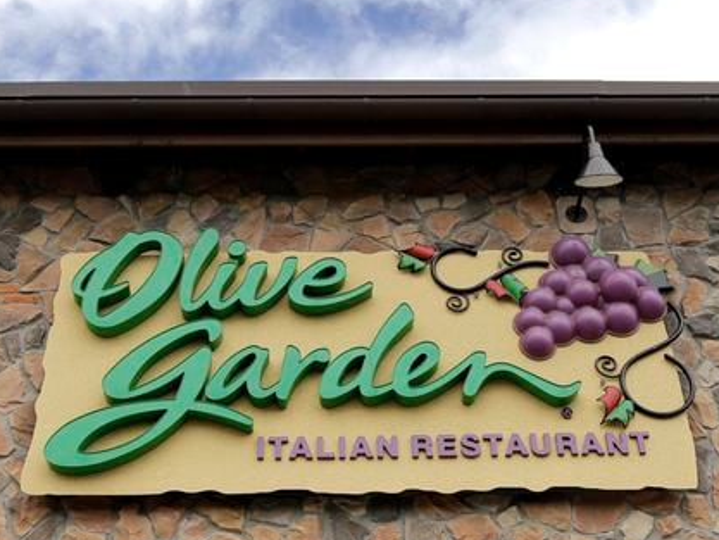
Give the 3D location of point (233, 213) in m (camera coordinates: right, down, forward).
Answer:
(-0.82, -0.37, 7.40)

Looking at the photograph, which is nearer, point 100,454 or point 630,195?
point 100,454

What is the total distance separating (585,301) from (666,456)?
3.56 feet

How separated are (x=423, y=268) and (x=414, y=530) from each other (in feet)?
5.59

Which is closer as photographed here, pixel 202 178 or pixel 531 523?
pixel 531 523

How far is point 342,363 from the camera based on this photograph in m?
6.59

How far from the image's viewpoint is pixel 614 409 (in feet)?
21.3

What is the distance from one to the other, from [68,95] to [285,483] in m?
2.77

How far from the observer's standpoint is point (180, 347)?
675 centimetres

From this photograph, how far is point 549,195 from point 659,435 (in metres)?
1.83

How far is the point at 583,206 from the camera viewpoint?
746cm

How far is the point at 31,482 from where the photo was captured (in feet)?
20.4

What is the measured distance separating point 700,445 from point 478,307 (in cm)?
153

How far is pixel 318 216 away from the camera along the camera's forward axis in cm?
740

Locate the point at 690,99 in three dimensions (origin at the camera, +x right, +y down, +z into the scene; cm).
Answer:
(209, -108, 714)

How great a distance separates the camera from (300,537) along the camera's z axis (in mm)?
6167

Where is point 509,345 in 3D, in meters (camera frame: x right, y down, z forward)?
(0.90, 0.46, 6.81)

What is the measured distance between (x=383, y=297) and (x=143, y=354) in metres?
1.49

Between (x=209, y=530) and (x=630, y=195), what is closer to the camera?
(x=209, y=530)

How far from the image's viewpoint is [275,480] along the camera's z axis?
6244 mm

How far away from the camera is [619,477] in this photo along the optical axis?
629 cm
